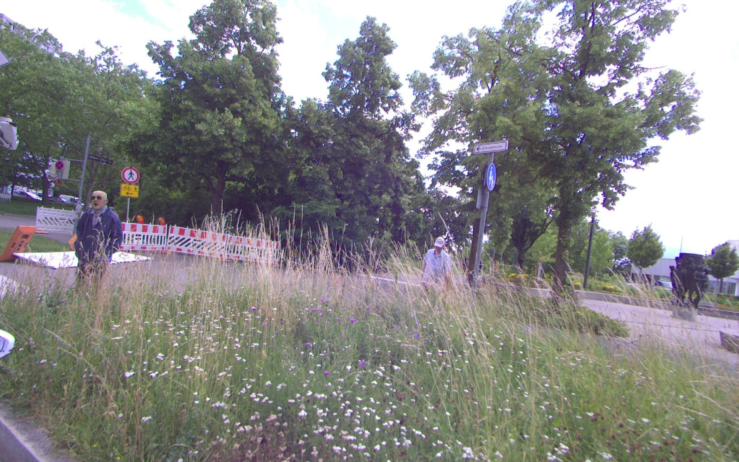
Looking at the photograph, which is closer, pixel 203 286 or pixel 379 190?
pixel 203 286

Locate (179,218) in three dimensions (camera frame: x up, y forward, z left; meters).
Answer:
(1.03, 18.08, 9.14)

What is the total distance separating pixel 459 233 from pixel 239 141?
37298 millimetres

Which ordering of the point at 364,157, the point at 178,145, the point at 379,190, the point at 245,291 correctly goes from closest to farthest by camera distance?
the point at 245,291 → the point at 178,145 → the point at 364,157 → the point at 379,190

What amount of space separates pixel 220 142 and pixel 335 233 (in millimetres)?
5628

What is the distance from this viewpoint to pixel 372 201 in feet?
74.7

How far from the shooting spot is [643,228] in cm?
3130

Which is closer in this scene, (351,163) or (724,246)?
(351,163)

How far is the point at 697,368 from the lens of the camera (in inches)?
159

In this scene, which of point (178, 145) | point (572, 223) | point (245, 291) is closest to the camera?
point (245, 291)

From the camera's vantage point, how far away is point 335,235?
52.7 ft

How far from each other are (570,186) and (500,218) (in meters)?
5.55

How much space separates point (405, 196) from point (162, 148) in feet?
37.2

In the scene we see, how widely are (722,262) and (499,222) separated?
26.3 meters

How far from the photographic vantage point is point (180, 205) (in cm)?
1858

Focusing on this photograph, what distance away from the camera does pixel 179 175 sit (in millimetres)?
20234

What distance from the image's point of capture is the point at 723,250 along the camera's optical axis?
3047 centimetres

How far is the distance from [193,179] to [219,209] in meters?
4.16

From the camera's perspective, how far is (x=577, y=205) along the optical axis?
36.1ft

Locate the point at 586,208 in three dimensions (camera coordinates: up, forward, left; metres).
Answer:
(0.90, 10.95, -6.20)

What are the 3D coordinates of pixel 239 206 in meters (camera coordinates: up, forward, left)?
(1.80, 20.36, 7.07)

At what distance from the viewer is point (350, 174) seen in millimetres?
17724

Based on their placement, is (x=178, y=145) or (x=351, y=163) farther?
(x=351, y=163)
